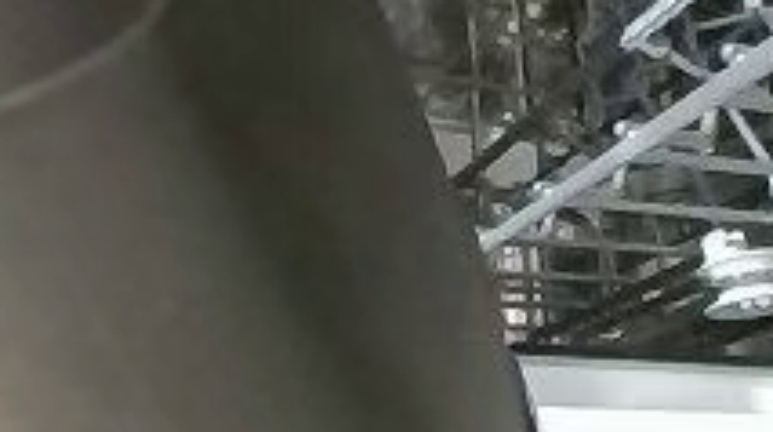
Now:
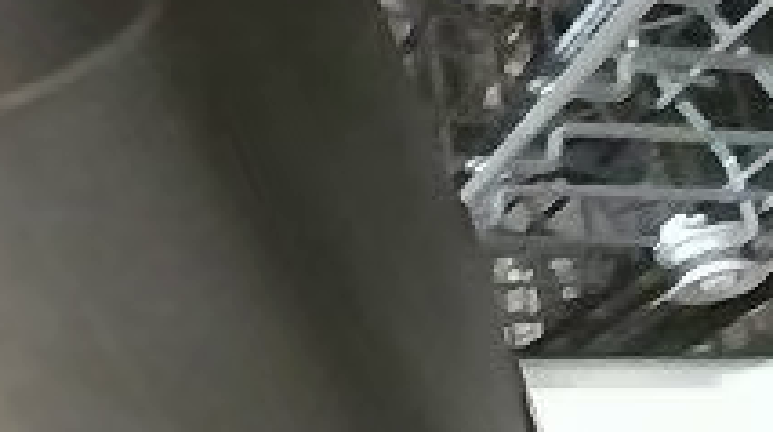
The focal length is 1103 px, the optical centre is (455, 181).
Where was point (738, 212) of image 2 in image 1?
out of view
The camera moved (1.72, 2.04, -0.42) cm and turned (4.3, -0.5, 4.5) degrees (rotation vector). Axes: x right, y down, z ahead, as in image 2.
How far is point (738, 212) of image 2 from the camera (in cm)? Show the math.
Match in image 1: out of view, so can't triangulate
Depth: about 36.6 cm
